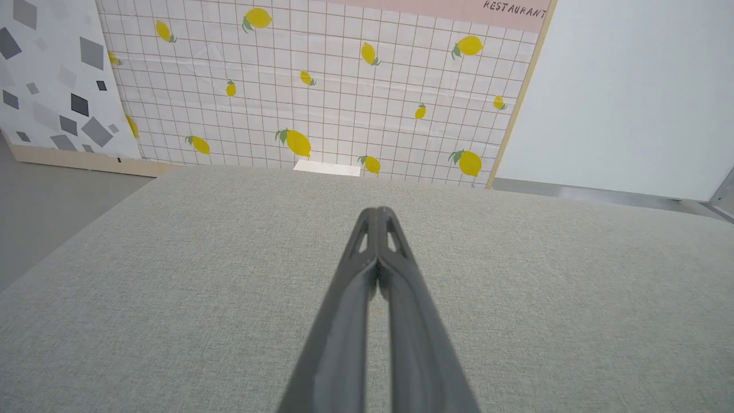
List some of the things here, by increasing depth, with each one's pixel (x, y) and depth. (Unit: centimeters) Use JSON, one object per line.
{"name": "lemon print backdrop", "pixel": [410, 90], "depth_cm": 85.0}
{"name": "white board", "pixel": [629, 96], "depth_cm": 95.8}
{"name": "white board", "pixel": [305, 165], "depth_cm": 95.8}

